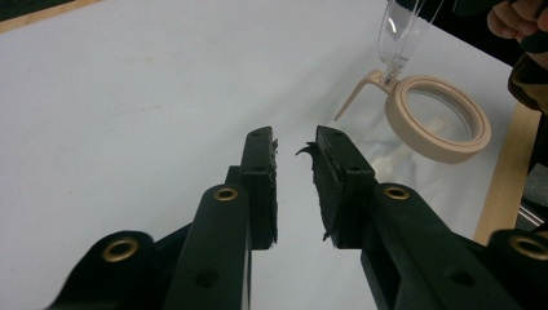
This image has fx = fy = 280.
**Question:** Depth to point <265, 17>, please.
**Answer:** 40.9 centimetres

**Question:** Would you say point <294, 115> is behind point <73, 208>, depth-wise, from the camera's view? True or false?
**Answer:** true

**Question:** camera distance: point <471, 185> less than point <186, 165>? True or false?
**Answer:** false

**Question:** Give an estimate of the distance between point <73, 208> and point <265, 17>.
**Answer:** 34.3 centimetres

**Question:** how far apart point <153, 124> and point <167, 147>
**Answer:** 3.1 centimetres

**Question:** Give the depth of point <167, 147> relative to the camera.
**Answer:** 25.8 centimetres

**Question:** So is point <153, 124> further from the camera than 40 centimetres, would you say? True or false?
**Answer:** false

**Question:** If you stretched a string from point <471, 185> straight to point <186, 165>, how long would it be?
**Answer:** 30.3 centimetres

